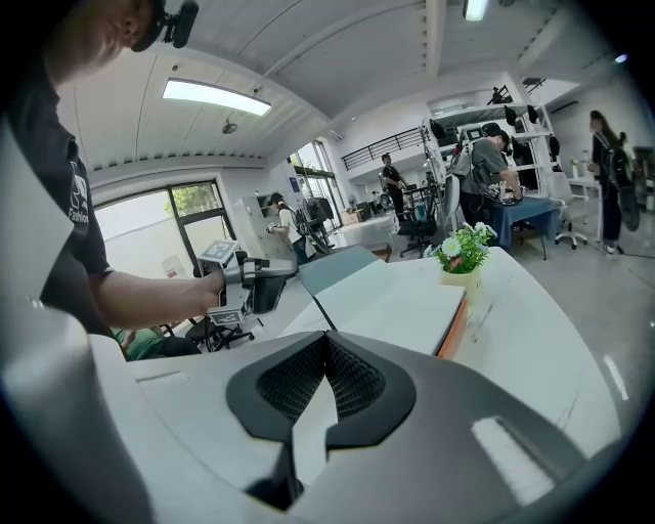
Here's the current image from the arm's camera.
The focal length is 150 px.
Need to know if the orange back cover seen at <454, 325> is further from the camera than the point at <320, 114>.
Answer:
No.
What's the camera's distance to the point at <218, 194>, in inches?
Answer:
102.9 inches.
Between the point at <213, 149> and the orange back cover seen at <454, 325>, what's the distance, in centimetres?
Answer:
354.8 centimetres.
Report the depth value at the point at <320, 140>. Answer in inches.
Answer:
208.8 inches.
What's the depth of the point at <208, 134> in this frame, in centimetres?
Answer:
162.6 centimetres.
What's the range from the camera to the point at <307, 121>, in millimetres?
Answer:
2381 millimetres.
